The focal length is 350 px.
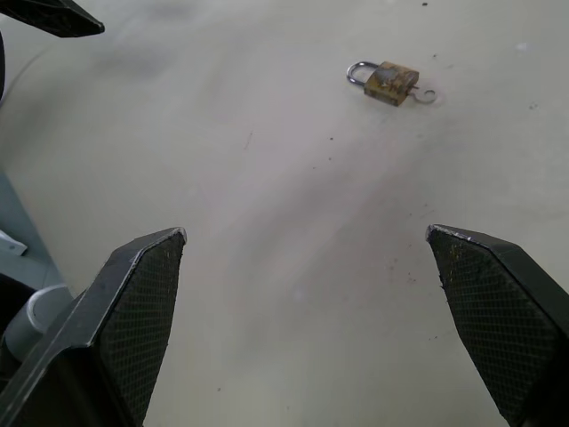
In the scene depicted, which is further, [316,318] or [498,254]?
[316,318]

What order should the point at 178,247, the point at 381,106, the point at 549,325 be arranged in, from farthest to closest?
the point at 381,106, the point at 178,247, the point at 549,325

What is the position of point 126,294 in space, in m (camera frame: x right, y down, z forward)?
(-0.028, 0.015, 0.065)

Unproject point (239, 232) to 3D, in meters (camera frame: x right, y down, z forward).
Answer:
(-0.021, 0.010, 0.189)

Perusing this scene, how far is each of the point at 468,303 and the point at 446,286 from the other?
1.2 cm

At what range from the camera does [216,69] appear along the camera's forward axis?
0.858 ft

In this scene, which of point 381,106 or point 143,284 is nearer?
point 143,284

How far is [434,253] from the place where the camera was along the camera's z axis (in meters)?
0.100

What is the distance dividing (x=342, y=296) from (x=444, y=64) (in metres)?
0.147

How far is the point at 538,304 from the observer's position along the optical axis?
0.061 m

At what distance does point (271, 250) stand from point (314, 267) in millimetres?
25

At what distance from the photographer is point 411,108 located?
193 mm

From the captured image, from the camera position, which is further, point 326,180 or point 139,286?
point 326,180

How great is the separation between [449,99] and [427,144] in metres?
0.032

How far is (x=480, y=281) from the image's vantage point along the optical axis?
77 millimetres

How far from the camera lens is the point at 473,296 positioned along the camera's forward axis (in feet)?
0.262

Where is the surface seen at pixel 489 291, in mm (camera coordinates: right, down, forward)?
(45, 16, 74)

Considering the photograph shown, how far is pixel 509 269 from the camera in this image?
0.225 ft

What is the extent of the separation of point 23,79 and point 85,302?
15.28 inches

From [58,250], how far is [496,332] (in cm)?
25.6

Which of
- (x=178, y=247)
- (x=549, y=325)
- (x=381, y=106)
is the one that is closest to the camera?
(x=549, y=325)

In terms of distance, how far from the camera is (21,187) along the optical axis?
0.274 meters

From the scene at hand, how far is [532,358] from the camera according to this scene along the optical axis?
2.44 inches
